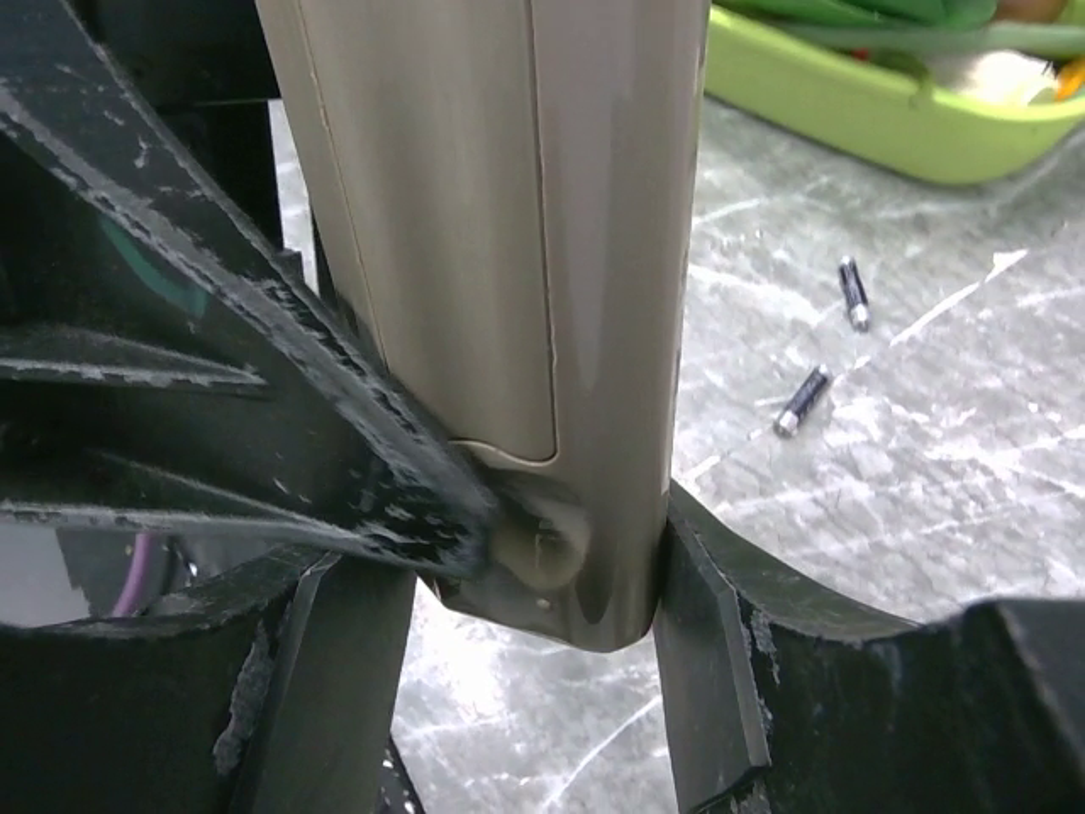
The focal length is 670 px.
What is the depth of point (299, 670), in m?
0.08
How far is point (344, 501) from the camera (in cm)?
9.5
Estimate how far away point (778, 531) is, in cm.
33.4
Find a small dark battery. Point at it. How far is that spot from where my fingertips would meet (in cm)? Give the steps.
Where the fingertips would meet: pixel (531, 486), depth ≈ 14.9 cm
Small dark battery: pixel (789, 419), depth ≈ 34.9 cm
Forward = object depth - fingertip depth = 34.9 - 14.9 = 20.0 cm
Right of the fingertips ≈ 12.8 cm
Down from the fingertips ≈ -1.0 cm
Distance = √(forward² + right² + down²) = √(20.0² + 12.8² + (-1.0)²) = 23.8 cm
